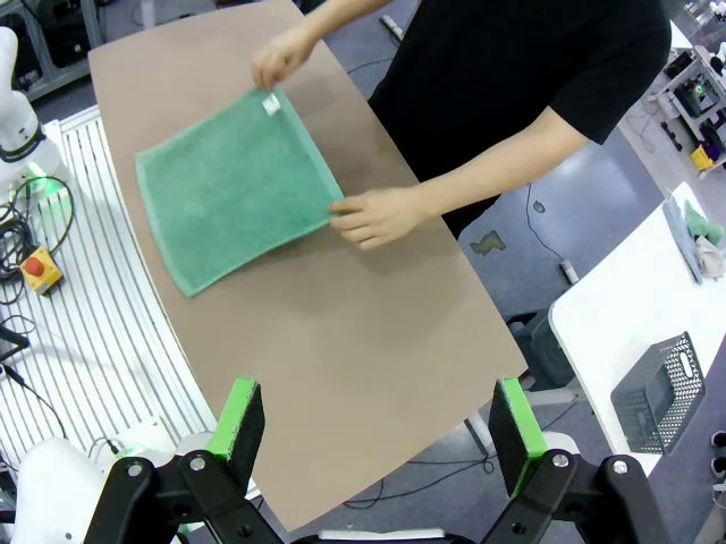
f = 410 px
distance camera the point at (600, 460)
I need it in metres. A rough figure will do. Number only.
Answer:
1.83
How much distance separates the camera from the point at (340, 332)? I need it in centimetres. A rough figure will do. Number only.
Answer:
75
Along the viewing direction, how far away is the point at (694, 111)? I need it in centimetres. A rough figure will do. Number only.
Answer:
353
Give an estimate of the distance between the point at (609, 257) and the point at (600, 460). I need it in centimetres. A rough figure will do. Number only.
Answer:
143
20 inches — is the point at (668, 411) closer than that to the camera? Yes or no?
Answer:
No
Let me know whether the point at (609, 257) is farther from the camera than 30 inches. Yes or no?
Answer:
Yes
